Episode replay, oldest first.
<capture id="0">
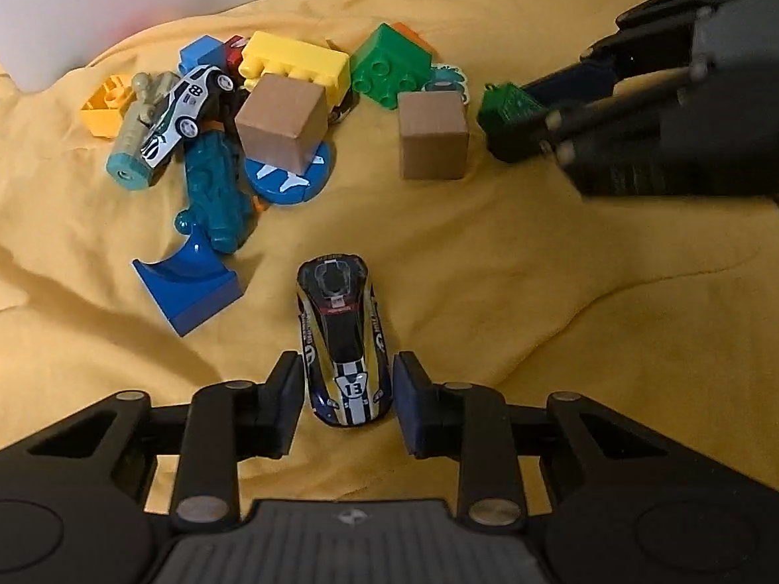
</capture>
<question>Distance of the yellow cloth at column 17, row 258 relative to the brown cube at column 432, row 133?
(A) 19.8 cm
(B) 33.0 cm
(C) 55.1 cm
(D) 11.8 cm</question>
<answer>(A) 19.8 cm</answer>
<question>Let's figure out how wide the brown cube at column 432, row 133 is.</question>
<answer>2.9 cm.</answer>
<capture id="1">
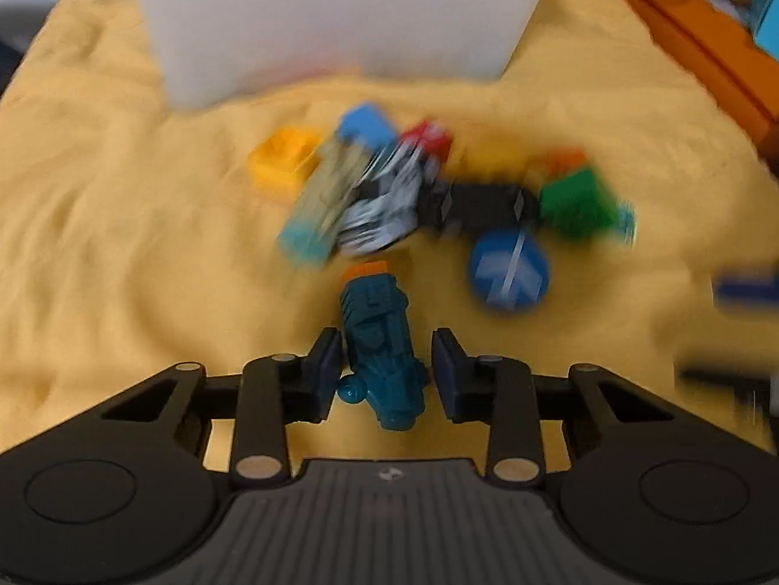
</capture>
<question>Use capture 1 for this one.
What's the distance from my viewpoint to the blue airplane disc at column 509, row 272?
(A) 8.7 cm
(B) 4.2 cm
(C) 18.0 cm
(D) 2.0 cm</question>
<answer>(C) 18.0 cm</answer>
